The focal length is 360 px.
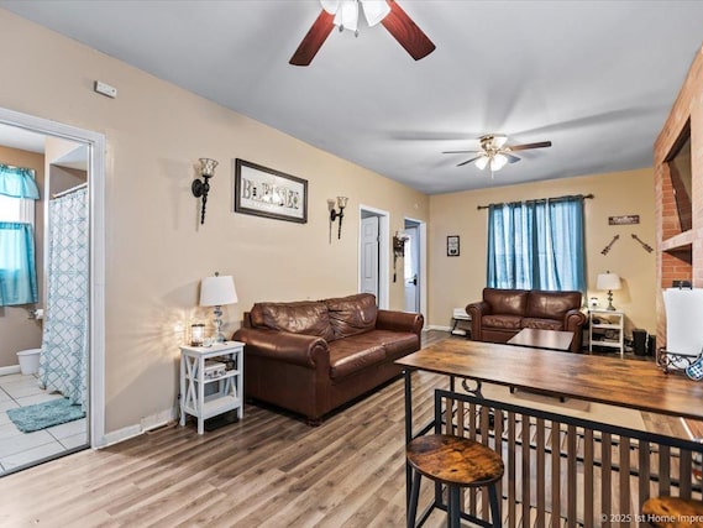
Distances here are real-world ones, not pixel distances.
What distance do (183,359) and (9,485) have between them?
1.14 meters

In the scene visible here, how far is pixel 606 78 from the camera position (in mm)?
2832

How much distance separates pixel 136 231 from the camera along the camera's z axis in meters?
2.60

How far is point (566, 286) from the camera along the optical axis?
19.6 ft

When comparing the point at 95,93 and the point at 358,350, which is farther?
the point at 358,350

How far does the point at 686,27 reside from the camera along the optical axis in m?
2.27

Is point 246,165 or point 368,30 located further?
point 246,165

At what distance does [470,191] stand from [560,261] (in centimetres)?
197

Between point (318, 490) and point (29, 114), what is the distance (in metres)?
2.78

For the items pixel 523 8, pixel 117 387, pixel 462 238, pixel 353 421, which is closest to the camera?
pixel 523 8

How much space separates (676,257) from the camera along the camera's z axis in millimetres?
3744

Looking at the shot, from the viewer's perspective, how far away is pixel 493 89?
2989 mm

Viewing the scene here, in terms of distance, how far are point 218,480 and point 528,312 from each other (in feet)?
17.1

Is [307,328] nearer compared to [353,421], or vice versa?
[353,421]

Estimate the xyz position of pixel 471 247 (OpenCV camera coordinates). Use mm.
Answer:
(2246, -304, 6862)

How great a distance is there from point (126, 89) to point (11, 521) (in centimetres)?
266

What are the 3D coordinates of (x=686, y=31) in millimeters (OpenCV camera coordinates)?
(2058, -1432, 2302)

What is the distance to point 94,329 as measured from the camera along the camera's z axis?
2.36m

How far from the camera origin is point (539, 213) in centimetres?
614

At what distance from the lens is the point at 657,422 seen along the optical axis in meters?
2.93

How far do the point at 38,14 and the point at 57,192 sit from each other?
2.16 meters

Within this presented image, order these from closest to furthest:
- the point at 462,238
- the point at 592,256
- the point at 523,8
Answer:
1. the point at 523,8
2. the point at 592,256
3. the point at 462,238

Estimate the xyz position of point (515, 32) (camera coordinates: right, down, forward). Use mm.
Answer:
(1015, -1435, 2271)
